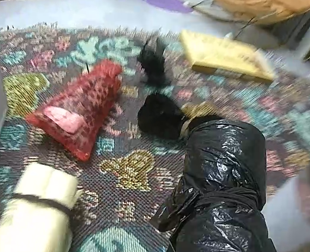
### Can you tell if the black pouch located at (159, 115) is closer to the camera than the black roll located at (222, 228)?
nope

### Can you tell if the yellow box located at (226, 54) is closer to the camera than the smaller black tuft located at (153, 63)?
nope

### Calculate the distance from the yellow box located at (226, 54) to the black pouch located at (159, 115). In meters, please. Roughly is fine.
0.26

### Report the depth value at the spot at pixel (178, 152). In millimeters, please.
283

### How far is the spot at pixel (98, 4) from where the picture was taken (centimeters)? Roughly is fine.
192

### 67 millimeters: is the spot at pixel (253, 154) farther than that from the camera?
yep

